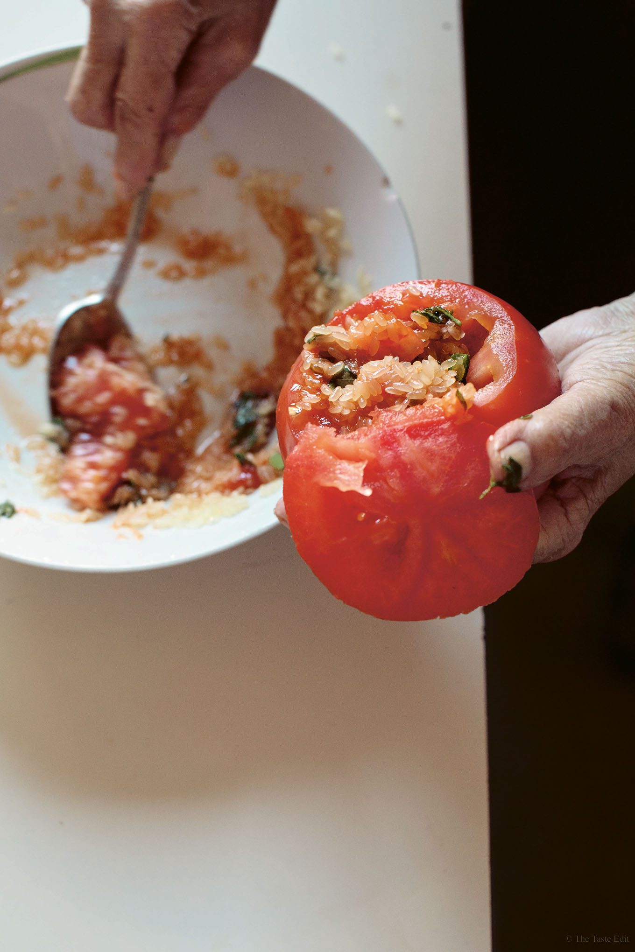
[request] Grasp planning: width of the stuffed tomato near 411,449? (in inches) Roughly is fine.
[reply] 4 inches.
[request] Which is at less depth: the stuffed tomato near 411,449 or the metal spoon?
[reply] The stuffed tomato.
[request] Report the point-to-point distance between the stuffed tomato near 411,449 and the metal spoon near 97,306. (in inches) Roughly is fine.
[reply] 9 inches.
